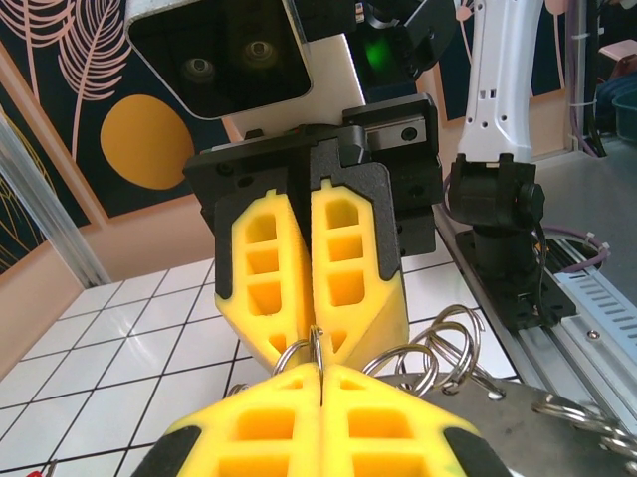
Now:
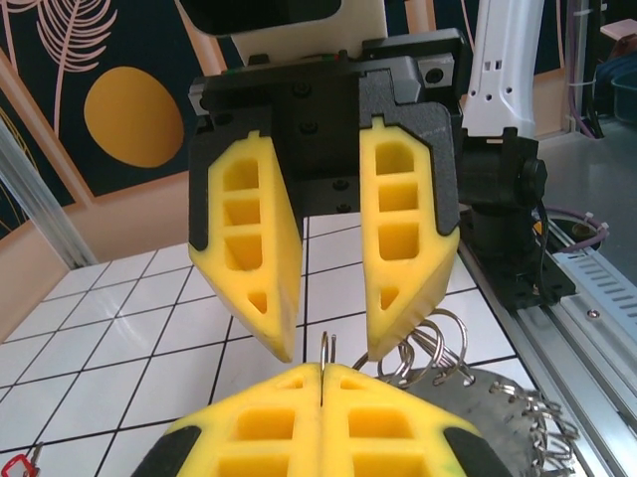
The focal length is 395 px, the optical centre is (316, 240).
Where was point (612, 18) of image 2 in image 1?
[611, 40]
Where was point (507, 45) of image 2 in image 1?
[500, 75]
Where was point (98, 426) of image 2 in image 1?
[109, 444]
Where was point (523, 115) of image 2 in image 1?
[518, 142]
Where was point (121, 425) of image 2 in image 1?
[132, 443]
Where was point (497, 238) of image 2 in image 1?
[498, 258]
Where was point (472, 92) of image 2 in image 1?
[469, 120]
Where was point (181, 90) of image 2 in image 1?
[193, 117]
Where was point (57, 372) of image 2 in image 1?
[71, 390]
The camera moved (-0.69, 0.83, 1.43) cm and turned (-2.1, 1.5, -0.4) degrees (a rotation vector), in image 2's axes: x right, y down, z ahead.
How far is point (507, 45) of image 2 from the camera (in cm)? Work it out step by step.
Same point in image 1: (500, 75)
Lens distortion: small
Without the rotation = (500, 75) rotated by (2.1, -1.5, 0.4) degrees = (492, 61)
Disparity in y = 61 - 45 = 16 px
Pixels from centre = 61 - 240 = -179 px
Depth = (focal length * move down - pixels from centre * move ahead) / disparity = (395 * 0.83 - (-179) * 1.43) / 16 = (327.85 - (-255.97)) / 16 = 583.82 / 16 = 36.5 cm
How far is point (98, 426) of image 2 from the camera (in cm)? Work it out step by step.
Same point in image 1: (109, 444)
Lens distortion: small
Without the rotation = (109, 444) rotated by (2.1, -1.5, 0.4) degrees = (98, 427)
Disparity in y = 427 - 426 = 1 px, too small to triangulate
Estimated depth ~ 41.1 cm
